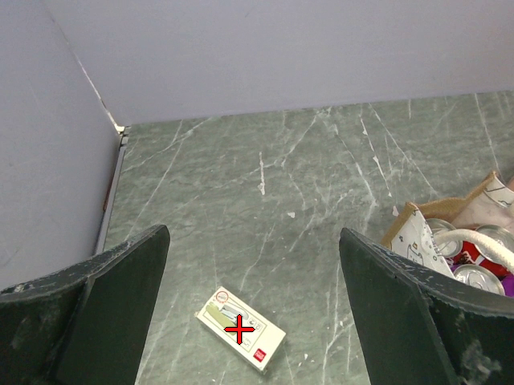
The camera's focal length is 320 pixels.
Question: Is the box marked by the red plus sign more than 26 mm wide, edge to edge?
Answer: yep

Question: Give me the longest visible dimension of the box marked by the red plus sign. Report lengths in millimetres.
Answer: 110

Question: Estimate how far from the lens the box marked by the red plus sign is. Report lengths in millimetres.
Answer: 410

